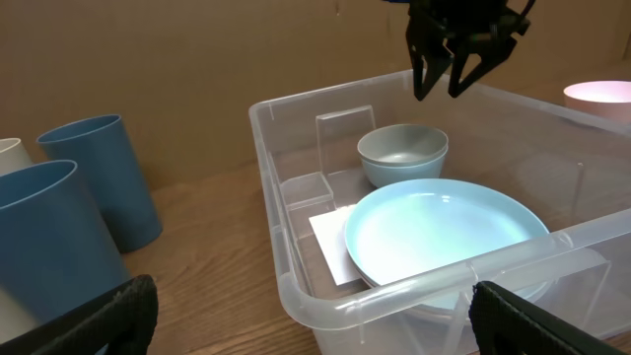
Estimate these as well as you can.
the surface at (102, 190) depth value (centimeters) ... 37.8
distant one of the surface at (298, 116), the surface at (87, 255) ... surface at (298, 116)
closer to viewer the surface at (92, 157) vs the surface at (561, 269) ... surface at (561, 269)
